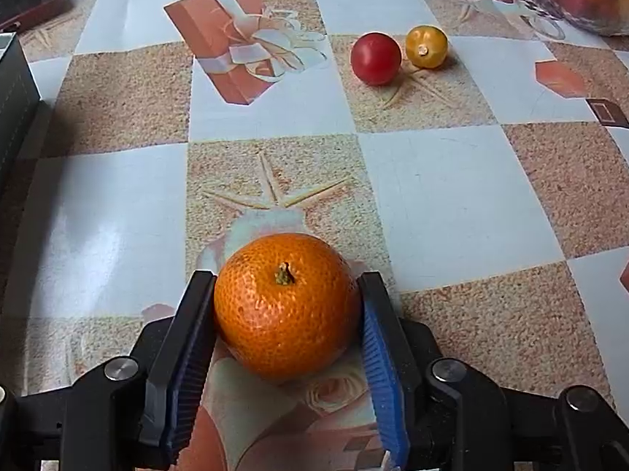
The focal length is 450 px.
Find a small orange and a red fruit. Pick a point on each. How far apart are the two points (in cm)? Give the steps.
Small orange: pixel (285, 294), depth: about 10.2 cm
Red fruit: pixel (375, 57), depth: about 17.8 cm
Offset across the image: about 8.3 cm
Depth offset = 17.8 - 10.2 = 7.6 cm
Straight-line distance = sqrt(offset across the image^2 + depth offset^2) = sqrt(8.3^2 + 7.6^2) = 11.3 cm
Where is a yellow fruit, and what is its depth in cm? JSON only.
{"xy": [427, 44], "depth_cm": 18.7}
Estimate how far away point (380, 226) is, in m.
0.14
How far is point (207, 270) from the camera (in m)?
0.13
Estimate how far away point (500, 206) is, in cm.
15.0
